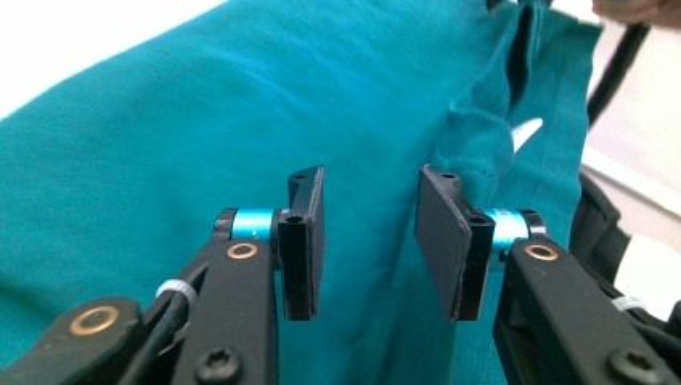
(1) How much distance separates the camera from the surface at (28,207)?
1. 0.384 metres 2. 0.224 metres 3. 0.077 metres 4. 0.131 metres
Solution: 4.
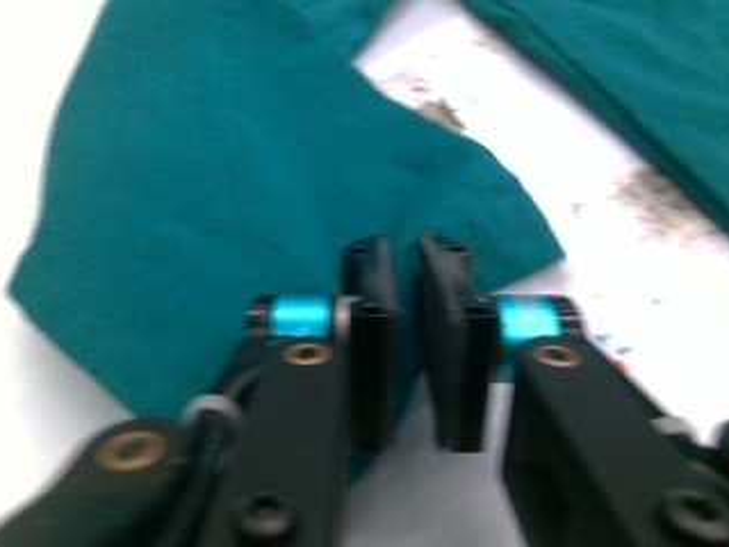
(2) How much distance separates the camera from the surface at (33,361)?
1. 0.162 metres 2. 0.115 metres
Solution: 2.
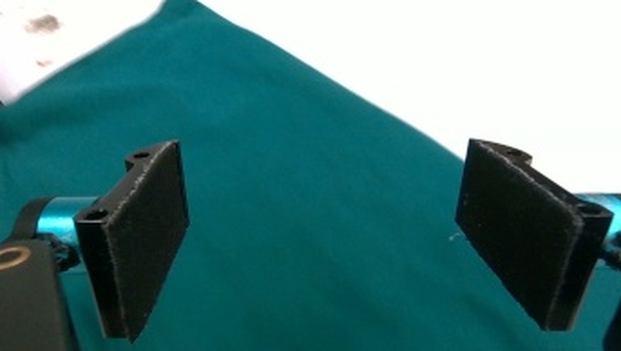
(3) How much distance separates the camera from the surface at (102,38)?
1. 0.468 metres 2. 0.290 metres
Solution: 2.
